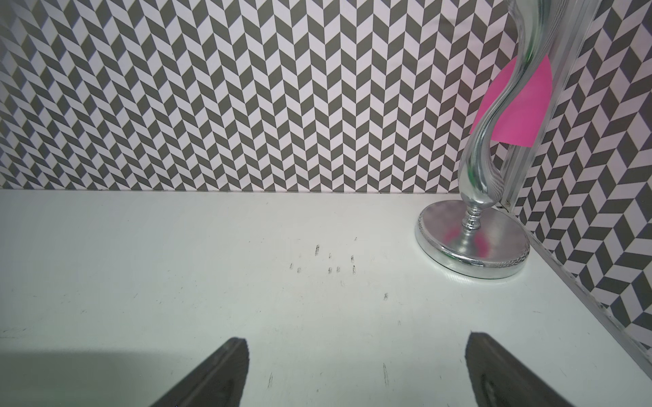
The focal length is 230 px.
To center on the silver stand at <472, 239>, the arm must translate right.
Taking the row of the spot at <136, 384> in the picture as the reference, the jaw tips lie above it.
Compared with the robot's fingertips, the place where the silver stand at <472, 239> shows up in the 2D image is higher.
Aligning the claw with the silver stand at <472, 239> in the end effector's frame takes 6.8 inches to the right and 3.1 inches down.
